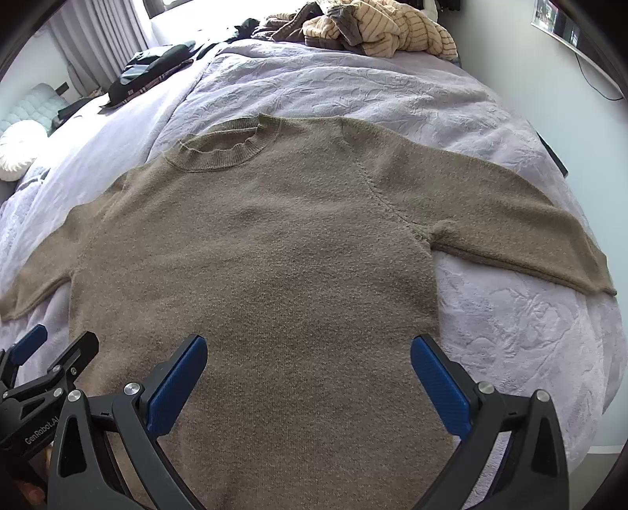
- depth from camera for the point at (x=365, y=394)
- Approximately 14 centimetres
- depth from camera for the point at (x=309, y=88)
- Approximately 30 centimetres
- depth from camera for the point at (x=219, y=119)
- Approximately 30 centimetres
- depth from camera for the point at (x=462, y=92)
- Approximately 27 centimetres
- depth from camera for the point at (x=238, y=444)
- Approximately 13 centimetres
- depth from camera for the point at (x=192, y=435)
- Approximately 13 centimetres
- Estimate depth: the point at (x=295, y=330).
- Approximately 17 centimetres
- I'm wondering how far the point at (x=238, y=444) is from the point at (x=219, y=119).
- Approximately 40 centimetres
